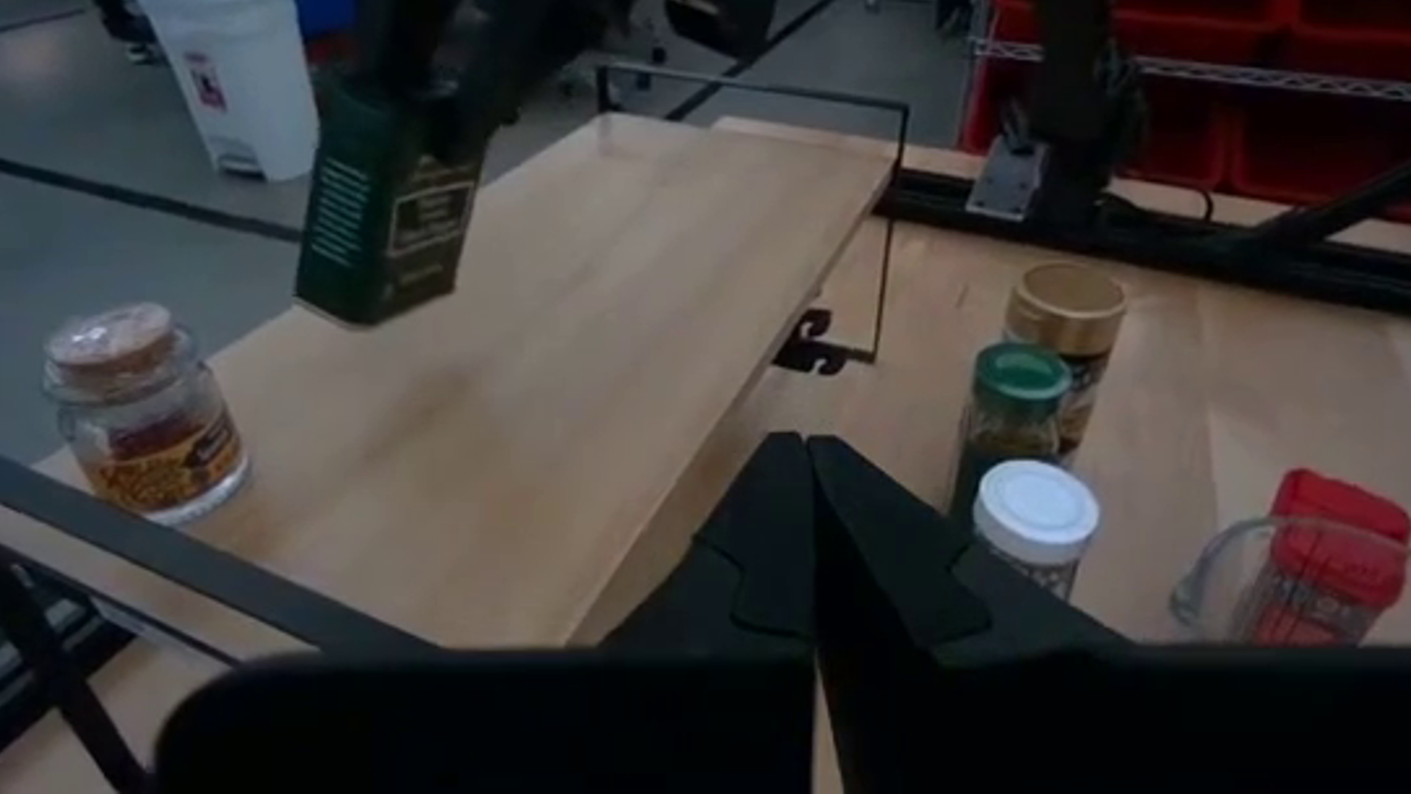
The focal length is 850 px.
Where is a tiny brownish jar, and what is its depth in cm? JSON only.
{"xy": [147, 428], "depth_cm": 23.9}
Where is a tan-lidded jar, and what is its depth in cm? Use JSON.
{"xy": [1068, 308], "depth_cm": 43.8}
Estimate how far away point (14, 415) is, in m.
1.684
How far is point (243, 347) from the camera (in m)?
0.338
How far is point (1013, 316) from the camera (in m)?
0.455
